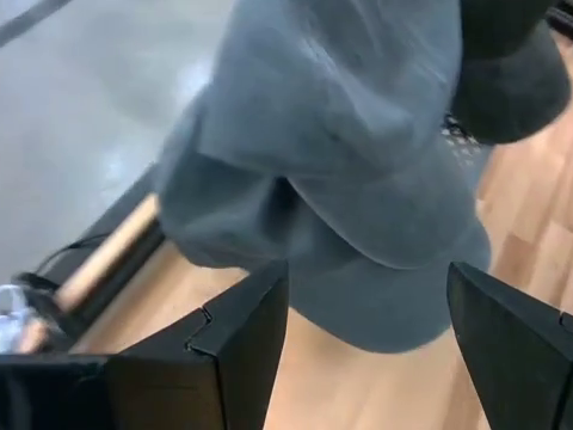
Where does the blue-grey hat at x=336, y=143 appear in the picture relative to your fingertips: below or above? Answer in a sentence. The blue-grey hat at x=336, y=143 appears above the fingertips in the picture.
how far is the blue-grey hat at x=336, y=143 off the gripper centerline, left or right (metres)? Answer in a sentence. The lateral move that lines the hand up with the blue-grey hat at x=336, y=143 is 0.011 m to the left.
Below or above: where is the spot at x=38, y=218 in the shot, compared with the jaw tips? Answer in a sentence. In the shot, the spot at x=38, y=218 is above the jaw tips.
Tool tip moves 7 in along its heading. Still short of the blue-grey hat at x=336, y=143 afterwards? no
